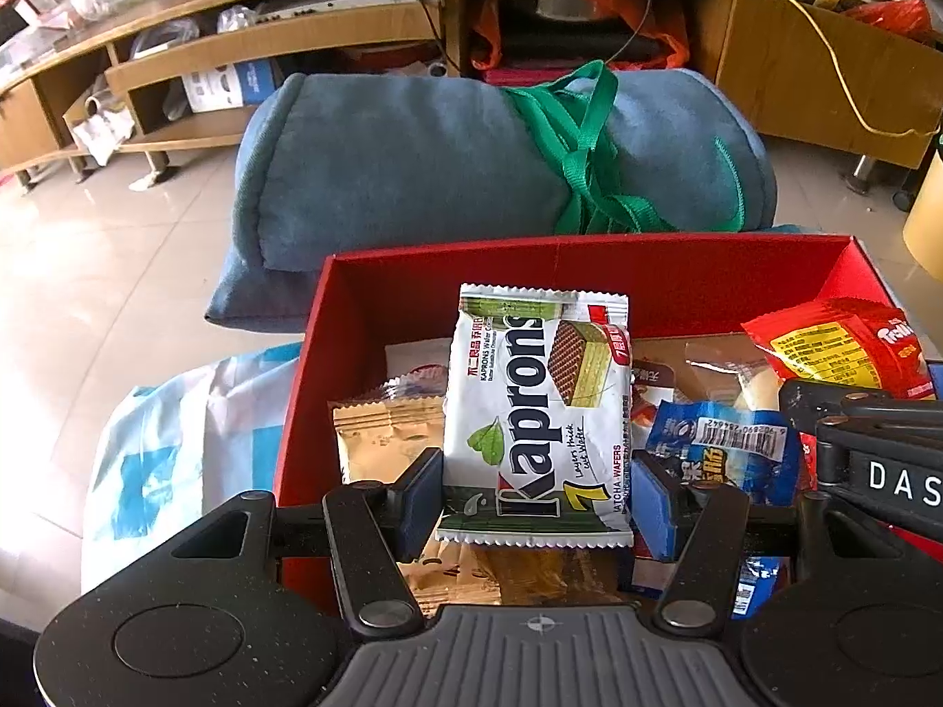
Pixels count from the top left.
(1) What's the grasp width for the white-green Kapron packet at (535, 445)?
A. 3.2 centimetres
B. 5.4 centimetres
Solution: B.
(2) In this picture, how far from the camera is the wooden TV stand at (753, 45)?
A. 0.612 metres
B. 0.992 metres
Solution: A.
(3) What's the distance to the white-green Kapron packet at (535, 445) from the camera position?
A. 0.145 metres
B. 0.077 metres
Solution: A.
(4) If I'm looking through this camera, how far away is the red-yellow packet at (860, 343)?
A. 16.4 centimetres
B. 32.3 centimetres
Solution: A.
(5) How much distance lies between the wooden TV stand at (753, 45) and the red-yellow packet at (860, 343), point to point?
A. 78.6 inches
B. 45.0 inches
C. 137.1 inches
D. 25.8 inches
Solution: D.
